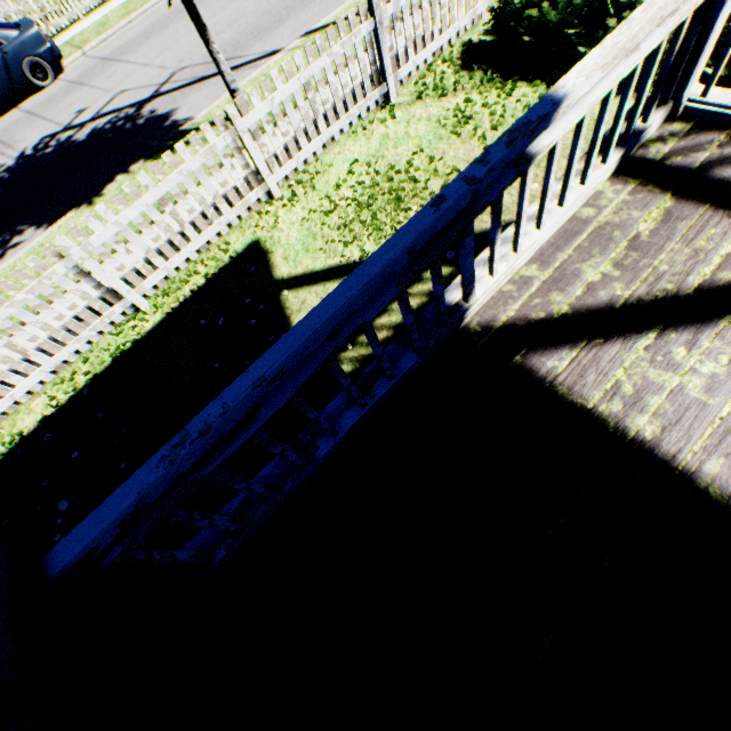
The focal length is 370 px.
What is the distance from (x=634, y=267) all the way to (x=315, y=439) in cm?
245

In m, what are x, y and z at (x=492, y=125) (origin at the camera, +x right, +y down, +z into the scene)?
(1.72, -3.24, 4.93)

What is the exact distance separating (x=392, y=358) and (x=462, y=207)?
1.09m

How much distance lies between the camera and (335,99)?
17.5 ft

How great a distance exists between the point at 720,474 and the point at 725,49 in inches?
116

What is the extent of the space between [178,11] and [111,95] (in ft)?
14.3

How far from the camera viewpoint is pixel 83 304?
5.47m

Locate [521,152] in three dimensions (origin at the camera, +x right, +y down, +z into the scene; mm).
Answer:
(798, -1090, 1871)

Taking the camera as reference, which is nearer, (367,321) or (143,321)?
(367,321)

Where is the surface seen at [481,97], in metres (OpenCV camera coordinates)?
(1.68, -3.88, 5.29)

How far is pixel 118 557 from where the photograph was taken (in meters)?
1.58

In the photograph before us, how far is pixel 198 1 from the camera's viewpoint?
36.7 feet

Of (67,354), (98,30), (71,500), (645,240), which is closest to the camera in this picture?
(645,240)

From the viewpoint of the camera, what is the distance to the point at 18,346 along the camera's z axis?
446cm

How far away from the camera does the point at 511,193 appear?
439 centimetres

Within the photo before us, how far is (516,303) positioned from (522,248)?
0.41m

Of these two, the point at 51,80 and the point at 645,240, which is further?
the point at 51,80

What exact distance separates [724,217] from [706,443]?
64.7 inches

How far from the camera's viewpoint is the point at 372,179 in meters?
5.13

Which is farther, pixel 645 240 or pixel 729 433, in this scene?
pixel 645 240

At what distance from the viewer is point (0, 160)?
941 cm

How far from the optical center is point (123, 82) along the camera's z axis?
9.63 meters

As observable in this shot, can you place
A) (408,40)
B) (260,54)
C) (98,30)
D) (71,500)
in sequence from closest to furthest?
(71,500), (408,40), (260,54), (98,30)
